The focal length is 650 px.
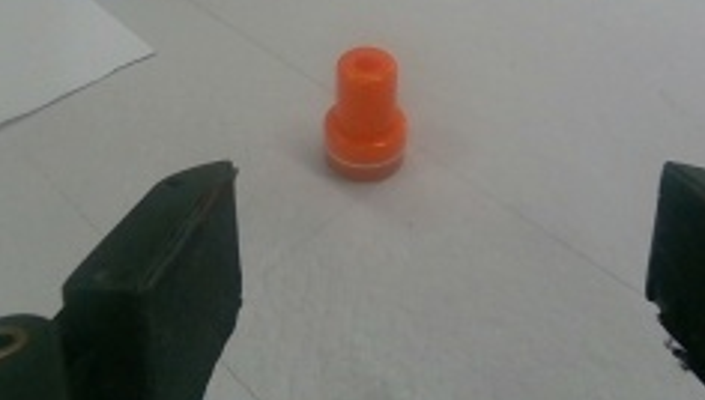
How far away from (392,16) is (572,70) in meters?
0.076

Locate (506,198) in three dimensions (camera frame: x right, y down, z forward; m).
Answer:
(0.048, -0.001, 0.201)

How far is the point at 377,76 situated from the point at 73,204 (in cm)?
10.0

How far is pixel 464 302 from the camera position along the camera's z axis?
6.97 inches

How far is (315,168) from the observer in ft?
0.689

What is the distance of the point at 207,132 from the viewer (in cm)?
22.1

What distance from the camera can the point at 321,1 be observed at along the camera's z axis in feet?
0.897

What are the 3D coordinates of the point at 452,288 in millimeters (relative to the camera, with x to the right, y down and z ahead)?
(28, 24, 180)

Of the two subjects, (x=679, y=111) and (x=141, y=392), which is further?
(x=679, y=111)

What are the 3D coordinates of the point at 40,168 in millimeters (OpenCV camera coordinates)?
(-99, -10, 211)

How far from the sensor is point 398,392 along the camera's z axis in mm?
161

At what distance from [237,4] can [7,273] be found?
0.143 meters

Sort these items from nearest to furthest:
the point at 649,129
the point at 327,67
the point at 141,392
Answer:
the point at 141,392
the point at 649,129
the point at 327,67

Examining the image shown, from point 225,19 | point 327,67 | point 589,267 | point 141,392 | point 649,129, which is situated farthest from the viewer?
point 225,19

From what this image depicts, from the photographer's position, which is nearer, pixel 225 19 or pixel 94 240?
pixel 94 240

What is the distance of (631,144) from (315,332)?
126mm

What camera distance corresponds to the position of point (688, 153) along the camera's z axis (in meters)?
0.213

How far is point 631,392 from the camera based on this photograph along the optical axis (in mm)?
160

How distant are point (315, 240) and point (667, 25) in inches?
7.15

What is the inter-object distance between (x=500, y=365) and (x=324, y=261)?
56mm

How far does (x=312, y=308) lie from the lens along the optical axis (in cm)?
17.6

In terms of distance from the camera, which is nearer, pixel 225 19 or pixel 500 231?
pixel 500 231

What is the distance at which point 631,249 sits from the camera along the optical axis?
18.8cm
